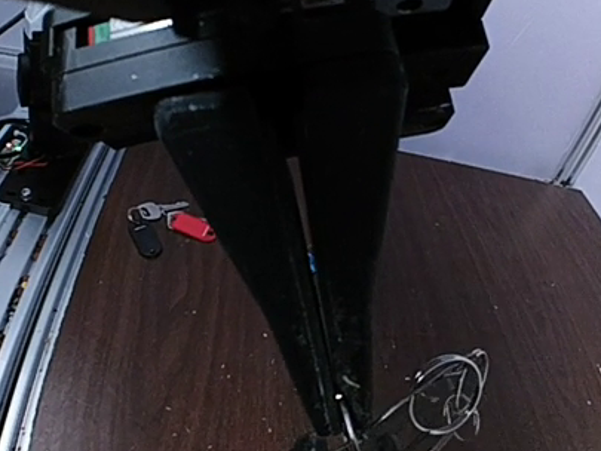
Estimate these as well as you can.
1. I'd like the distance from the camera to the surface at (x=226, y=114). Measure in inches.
around 3.4 inches
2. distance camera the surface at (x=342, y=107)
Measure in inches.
around 3.5 inches
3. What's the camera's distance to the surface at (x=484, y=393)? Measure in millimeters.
around 413 millimeters
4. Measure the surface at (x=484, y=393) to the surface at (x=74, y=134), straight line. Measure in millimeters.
around 415 millimeters
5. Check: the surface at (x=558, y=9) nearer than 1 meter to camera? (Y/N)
Y
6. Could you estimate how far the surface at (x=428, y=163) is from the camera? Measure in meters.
around 0.685 meters
